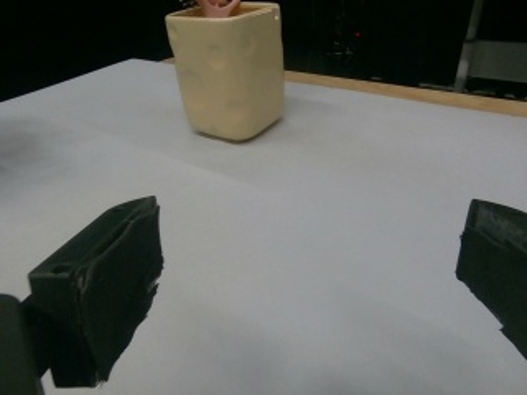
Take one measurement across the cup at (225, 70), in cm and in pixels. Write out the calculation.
True span ≈ 9.8 cm
Edges: (176, 73), (282, 67)
Span in pixels = √((282 − 176)² + (73 − 67)²) = 106 px
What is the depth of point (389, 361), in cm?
16.3
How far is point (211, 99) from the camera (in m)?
0.323
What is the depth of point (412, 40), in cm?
160.5
